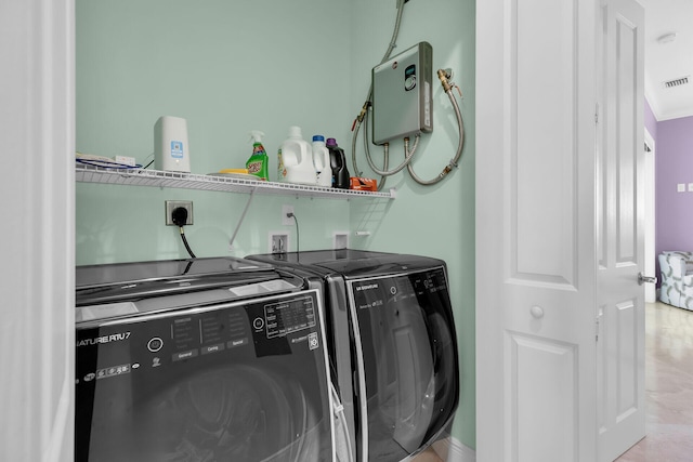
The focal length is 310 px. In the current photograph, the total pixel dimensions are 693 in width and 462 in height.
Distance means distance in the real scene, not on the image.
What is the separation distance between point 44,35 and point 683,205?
7.49 metres

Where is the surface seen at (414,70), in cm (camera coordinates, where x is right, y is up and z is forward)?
(38, 90, 176)

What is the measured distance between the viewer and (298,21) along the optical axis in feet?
6.60

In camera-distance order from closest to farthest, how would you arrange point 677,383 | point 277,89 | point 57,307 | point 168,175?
point 57,307
point 168,175
point 277,89
point 677,383

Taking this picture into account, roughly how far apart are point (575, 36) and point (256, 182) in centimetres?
139

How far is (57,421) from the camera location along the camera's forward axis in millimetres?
376

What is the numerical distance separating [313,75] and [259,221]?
107 centimetres

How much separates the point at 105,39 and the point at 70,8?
120 centimetres

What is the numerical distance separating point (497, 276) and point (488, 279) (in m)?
0.04

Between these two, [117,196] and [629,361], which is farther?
[629,361]

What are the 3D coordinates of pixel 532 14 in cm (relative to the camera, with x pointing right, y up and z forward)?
(75, 88, 127)

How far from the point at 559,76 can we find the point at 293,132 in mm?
1231

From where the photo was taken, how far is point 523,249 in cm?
130

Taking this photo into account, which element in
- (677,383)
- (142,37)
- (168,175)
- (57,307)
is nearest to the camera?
(57,307)

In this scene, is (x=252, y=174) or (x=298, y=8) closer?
(x=252, y=174)

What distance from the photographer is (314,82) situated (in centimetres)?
211

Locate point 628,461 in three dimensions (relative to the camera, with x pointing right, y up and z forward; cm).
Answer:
(148, -121, 164)

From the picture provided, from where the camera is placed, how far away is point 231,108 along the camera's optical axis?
1.74 meters

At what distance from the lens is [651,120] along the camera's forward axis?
16.9 ft

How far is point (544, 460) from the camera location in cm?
124

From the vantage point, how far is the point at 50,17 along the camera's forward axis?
314mm

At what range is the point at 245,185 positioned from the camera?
4.64 ft

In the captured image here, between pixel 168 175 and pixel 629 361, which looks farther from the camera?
pixel 629 361
